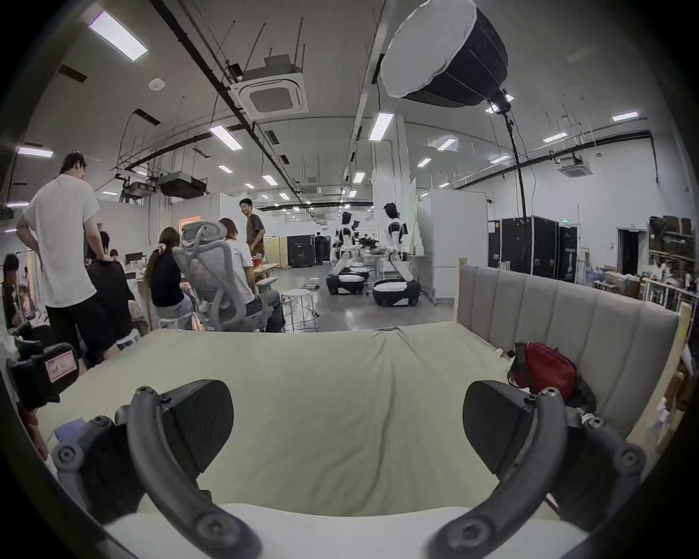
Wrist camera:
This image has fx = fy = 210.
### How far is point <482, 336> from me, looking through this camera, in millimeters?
Roughly 866 millimeters.

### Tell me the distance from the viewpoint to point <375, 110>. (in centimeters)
Roughly 468.9 centimeters.

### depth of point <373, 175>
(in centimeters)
Roughly 575.7 centimeters.

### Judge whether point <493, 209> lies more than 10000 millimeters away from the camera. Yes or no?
No.

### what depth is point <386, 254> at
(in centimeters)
Roughly 315.9 centimeters.

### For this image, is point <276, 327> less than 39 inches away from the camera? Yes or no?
No.

